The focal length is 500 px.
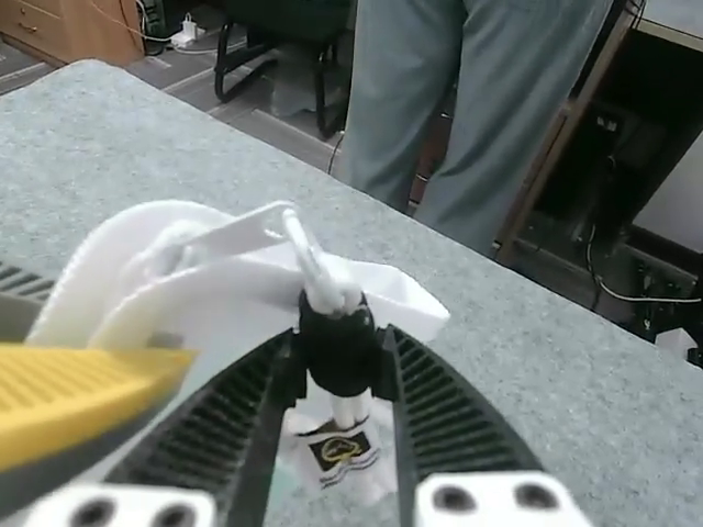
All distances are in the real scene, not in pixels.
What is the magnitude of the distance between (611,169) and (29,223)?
1.461 m

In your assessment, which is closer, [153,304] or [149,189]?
[153,304]

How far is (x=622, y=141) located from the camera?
1383mm

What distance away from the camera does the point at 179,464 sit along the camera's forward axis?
3.20 inches

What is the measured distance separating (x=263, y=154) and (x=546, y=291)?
0.337 meters

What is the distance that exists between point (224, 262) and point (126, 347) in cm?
2.8

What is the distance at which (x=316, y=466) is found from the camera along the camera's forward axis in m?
0.168

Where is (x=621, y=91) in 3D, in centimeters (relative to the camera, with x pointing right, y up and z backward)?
(71.7, 43.6, -130.7)

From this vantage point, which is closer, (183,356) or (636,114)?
(183,356)

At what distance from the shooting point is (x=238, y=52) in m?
1.803

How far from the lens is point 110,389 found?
91 mm

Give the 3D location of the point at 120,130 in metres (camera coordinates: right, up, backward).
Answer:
(-0.251, 0.143, -0.558)

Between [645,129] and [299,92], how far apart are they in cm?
109.4

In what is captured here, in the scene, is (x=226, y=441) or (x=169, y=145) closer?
(x=226, y=441)

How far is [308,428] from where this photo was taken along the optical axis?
0.162m

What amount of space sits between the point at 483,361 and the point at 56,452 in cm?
39.0

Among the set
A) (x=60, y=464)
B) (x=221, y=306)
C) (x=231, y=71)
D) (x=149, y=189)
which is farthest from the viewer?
(x=231, y=71)

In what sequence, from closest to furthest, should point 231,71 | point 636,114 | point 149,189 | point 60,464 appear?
point 60,464 → point 149,189 → point 636,114 → point 231,71

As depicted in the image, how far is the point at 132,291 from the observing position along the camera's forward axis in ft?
0.360

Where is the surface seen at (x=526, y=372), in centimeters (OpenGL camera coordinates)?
(15.4, -9.8, -42.8)

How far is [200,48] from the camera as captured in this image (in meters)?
1.923

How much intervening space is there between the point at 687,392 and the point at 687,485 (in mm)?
88

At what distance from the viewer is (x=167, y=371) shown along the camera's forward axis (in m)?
0.107
